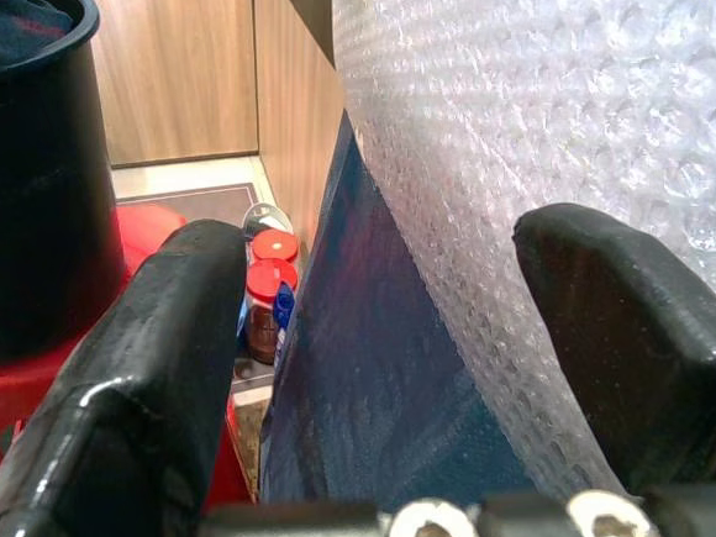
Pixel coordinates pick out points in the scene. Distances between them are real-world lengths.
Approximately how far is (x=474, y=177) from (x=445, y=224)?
0.100 feet

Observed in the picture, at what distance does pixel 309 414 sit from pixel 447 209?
314 mm

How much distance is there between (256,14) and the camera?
1182 mm

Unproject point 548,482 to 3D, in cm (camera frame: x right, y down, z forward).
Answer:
(5.0, 5.6, 13.2)

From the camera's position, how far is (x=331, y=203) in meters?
0.407

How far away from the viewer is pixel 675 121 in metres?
0.078

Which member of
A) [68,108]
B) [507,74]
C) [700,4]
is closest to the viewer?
[700,4]

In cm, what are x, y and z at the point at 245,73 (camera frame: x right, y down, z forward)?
(-29.3, -50.7, 127.4)

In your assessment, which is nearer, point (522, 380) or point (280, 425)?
point (522, 380)

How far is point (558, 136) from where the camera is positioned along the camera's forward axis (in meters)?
0.104

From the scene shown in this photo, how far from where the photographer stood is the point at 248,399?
940 mm

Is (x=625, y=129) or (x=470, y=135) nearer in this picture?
(x=625, y=129)

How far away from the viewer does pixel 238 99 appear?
4.311 ft

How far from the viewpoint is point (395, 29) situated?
7.21 inches

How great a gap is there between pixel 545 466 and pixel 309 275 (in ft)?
1.107

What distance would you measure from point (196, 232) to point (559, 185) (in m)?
0.074

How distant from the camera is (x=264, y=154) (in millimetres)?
1325

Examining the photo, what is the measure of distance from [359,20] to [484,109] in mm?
122

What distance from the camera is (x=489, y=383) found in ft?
0.520

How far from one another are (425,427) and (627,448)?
0.172 metres

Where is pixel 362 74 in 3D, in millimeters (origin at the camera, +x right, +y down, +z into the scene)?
(2, -94, 237)

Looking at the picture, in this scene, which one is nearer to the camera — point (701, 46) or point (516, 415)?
point (701, 46)

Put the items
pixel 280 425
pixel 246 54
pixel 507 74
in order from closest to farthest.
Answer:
pixel 507 74, pixel 280 425, pixel 246 54
